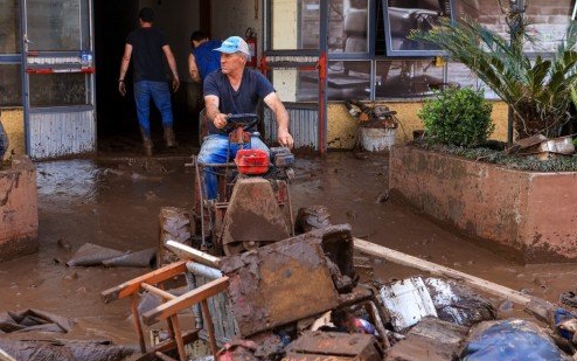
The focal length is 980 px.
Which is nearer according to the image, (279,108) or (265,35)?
(279,108)

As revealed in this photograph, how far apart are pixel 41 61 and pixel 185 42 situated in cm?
620

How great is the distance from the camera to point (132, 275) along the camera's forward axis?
8105 millimetres

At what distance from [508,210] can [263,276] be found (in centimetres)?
409

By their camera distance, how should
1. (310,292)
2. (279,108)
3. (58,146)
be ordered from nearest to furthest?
(310,292) < (279,108) < (58,146)

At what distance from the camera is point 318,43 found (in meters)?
13.2

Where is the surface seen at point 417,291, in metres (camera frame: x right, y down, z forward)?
(0.76, 0.65, 5.79)

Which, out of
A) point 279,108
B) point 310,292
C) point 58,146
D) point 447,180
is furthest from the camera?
point 58,146

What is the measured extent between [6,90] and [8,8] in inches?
39.8

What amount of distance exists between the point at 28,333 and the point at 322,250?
2257 millimetres

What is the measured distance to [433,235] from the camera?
31.2ft

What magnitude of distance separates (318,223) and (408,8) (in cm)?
677

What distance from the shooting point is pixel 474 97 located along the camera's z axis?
10133mm

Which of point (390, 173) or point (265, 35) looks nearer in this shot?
point (390, 173)

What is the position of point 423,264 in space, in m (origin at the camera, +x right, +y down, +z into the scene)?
(0.86, 0.54, 6.31)

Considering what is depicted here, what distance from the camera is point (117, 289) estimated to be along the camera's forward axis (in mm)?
5333

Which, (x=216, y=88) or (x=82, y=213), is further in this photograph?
(x=82, y=213)

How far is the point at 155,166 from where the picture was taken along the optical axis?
12.3m

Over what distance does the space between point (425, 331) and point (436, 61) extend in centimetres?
938

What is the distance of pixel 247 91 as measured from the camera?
821 centimetres

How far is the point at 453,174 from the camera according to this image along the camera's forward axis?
9.53 meters

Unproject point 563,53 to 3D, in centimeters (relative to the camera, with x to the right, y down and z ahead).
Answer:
(255, -118, 930)

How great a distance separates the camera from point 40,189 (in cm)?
1099
